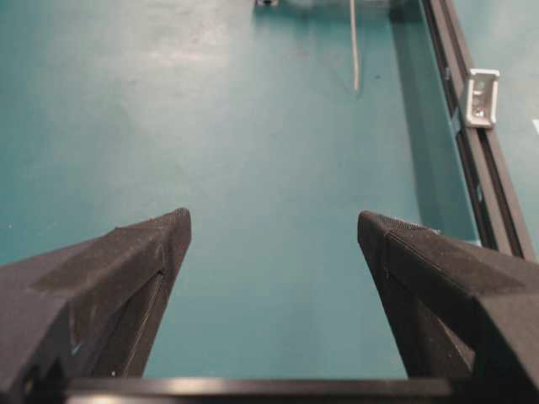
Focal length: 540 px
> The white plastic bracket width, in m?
0.022 m
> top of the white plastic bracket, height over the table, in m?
Its top is 0.065 m up.
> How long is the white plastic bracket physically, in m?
I'd say 0.038 m.
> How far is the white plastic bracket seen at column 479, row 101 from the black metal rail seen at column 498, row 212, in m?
It comes to 0.086 m.
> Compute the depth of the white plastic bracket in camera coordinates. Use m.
Roughly 0.368 m from the viewpoint.
